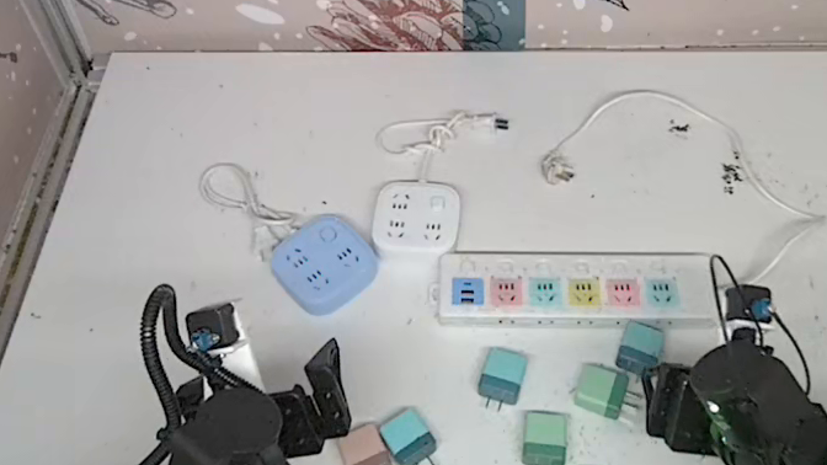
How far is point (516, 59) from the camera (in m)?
1.282
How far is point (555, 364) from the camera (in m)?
0.943
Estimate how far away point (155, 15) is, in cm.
123.0
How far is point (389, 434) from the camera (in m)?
0.875
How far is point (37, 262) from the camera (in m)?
1.039
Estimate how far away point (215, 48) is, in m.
1.269
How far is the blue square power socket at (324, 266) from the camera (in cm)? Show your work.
Edges: (291, 299), (358, 232)
True size: about 10.4 cm
Size in pixels = sqrt((358 - 291)^2 + (299 - 232)^2) = 95 px
Focal length: about 890 px
Depth = focal length * true size / size in pixels = 890 * 10.4 / 95 = 97.4 cm
